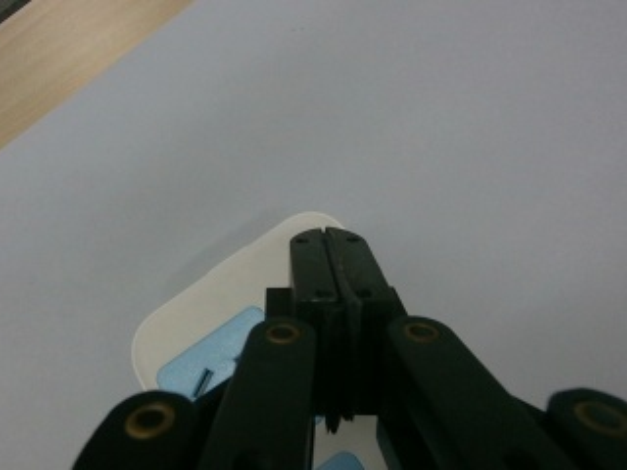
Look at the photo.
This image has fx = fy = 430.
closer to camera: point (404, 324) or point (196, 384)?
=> point (404, 324)
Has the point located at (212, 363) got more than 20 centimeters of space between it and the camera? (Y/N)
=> N
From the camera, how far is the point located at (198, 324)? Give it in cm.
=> 11.7 centimeters
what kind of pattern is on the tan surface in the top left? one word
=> Woodgrain
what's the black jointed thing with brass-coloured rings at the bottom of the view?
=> the gripper
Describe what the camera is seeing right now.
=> A black gripper with its jaws closed reaches in from the bottom of the frame over a plain pale grey surface. Partly hidden beneath it is an off-white object with rounded corners and light blue parts on it. Light wood shows in the top left corner.
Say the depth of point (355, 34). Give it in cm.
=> 17.5 centimeters
